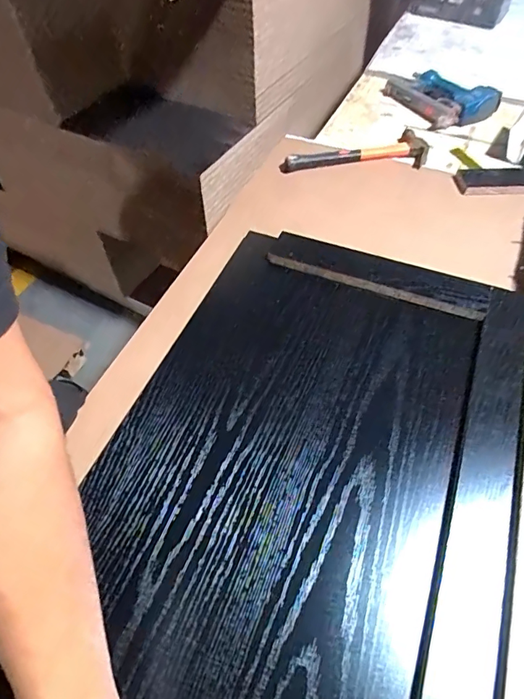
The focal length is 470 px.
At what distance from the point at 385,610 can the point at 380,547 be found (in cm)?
5.1

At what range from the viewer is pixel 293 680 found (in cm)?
37.4

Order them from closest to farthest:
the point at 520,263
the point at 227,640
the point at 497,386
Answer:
the point at 227,640
the point at 497,386
the point at 520,263

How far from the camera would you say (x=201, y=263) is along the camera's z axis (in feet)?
4.880

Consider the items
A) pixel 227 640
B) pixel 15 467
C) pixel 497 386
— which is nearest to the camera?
pixel 15 467

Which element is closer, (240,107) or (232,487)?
(232,487)

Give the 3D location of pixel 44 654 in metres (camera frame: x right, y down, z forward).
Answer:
(-0.118, 0.165, 0.253)

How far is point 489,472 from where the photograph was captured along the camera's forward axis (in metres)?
0.451

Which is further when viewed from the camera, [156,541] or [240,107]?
[240,107]

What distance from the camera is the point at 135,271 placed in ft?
4.666

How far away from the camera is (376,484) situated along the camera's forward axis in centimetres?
46.3

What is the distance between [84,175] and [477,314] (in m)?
1.014

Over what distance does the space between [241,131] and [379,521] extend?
3.082 ft

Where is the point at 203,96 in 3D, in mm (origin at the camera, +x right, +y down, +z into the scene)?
(-144, -624, 1154)

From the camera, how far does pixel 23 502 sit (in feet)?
0.814

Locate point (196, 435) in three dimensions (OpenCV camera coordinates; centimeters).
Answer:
(-7.1, 9.2, 50.1)

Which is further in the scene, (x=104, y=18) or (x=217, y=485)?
(x=104, y=18)

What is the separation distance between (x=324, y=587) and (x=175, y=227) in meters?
0.910

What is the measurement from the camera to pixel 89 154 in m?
1.126

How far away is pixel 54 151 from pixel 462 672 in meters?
1.311

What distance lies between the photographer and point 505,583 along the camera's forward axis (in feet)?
1.308

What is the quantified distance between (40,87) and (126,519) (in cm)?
110.9

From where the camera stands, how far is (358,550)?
43.0cm
